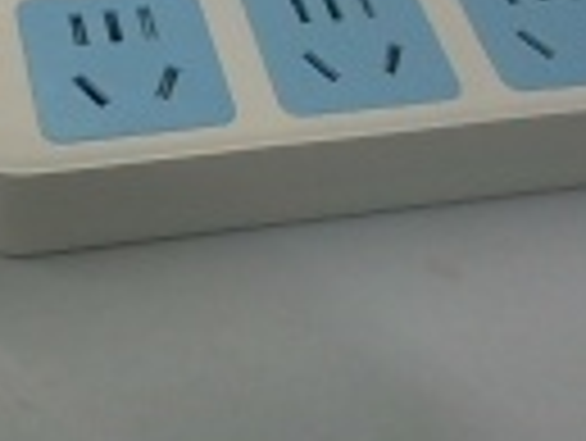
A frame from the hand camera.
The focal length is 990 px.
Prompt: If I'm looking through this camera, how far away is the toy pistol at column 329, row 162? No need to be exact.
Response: There isn't a toy pistol in this view.

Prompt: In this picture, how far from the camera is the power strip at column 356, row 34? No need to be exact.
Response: From the lens, the power strip at column 356, row 34 is about 0.19 m away.

